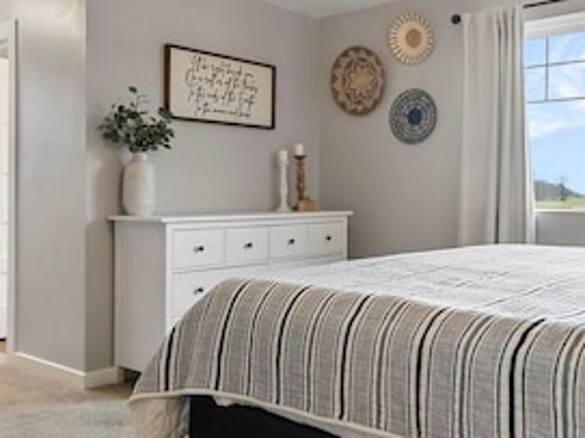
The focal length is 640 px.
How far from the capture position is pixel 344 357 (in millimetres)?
1433

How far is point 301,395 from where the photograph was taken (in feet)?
4.92

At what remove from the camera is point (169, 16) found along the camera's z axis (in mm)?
3909

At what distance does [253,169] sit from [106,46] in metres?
1.25

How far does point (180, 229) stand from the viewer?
337 cm

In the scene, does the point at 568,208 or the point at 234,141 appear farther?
the point at 234,141

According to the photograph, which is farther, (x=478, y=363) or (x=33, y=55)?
(x=33, y=55)

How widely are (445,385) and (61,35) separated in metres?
3.25

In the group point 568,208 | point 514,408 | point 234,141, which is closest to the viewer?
point 514,408

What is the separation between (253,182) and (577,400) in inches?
136

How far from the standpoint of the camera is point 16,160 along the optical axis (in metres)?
4.05

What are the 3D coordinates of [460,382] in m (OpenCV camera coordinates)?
(0.33, 0.32, 1.23)

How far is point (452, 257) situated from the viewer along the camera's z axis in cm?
237

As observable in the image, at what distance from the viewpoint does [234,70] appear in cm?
423

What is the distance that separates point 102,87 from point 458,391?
294 cm

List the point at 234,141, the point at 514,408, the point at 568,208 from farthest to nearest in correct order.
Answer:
the point at 234,141
the point at 568,208
the point at 514,408

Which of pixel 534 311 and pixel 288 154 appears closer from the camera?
pixel 534 311

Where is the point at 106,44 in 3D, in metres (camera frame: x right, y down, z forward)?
(-1.01, -0.97, 3.63)

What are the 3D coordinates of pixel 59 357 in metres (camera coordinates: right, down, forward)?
(-1.28, 0.77, 3.76)

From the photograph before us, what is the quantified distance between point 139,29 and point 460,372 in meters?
3.14

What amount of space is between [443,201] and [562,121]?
898mm

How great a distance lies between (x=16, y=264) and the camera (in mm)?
4033

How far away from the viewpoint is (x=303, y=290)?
162 cm
